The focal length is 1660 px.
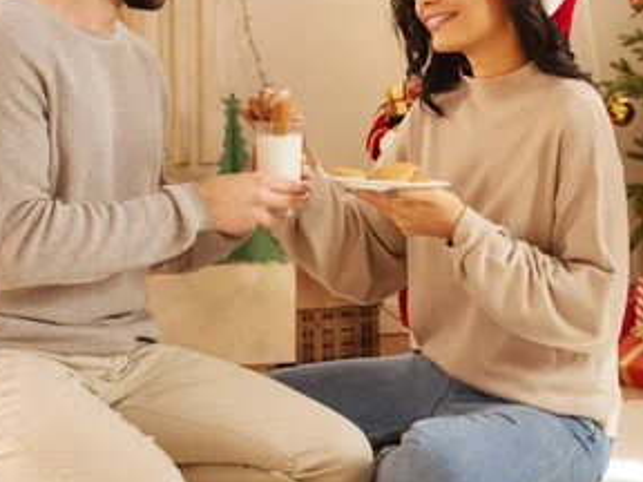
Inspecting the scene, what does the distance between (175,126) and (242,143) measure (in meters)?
0.18

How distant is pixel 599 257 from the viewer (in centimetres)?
257

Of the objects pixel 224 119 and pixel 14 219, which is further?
pixel 224 119

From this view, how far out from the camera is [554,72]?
2.69 metres

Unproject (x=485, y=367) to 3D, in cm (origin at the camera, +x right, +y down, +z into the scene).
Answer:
(27, 20, 269)

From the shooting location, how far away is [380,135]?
13.7 feet

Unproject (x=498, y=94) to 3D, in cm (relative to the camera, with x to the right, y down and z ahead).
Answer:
(30, -24, 276)

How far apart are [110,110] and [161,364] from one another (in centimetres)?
42

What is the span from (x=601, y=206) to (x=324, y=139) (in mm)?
2227

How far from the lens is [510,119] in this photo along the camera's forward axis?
2716 mm

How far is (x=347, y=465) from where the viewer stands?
2615mm

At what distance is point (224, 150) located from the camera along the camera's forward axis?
3.98 m

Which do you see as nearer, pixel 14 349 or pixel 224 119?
pixel 14 349

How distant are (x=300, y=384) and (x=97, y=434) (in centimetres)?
58

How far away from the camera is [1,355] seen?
2.51m

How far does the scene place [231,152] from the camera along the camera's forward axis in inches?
155

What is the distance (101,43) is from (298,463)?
73cm

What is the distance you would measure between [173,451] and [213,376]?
0.14 m

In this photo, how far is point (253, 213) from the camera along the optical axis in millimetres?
2567

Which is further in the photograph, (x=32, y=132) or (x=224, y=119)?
(x=224, y=119)

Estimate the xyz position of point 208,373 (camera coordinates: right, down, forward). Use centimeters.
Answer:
(-18, 21, 270)
